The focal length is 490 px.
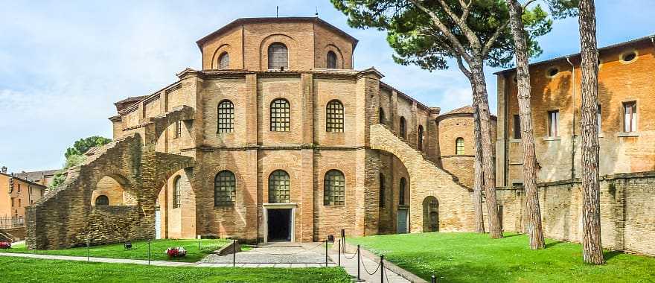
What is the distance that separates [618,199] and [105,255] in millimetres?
16691

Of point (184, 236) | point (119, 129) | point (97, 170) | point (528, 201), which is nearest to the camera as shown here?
point (528, 201)

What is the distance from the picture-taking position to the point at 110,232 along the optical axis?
2150 cm

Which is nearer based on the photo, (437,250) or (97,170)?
(437,250)

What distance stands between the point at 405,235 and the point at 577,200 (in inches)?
335

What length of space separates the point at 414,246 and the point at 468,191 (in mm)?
7175

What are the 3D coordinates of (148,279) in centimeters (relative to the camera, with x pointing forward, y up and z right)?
(1207, -340, -441)

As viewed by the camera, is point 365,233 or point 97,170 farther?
point 365,233

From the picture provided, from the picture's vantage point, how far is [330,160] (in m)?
26.5

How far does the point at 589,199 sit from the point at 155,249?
15095 mm

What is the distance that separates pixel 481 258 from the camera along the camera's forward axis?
14305 millimetres

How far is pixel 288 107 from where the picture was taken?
87.9 feet

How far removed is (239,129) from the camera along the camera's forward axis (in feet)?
86.7

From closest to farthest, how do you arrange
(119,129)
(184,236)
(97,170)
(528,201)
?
(528,201) → (97,170) → (184,236) → (119,129)

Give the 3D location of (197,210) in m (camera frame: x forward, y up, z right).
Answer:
(25.62, -3.60, -6.79)

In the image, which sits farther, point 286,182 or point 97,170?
point 286,182

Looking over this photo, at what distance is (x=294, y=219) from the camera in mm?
25938

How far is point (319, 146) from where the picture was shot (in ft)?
86.7

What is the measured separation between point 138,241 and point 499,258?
15.9 m

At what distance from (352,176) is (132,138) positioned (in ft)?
37.0

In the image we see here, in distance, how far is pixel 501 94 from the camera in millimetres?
26906

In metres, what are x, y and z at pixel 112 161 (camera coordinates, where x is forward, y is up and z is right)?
(21.86, -0.88, -9.58)

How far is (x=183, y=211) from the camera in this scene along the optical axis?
84.7 ft
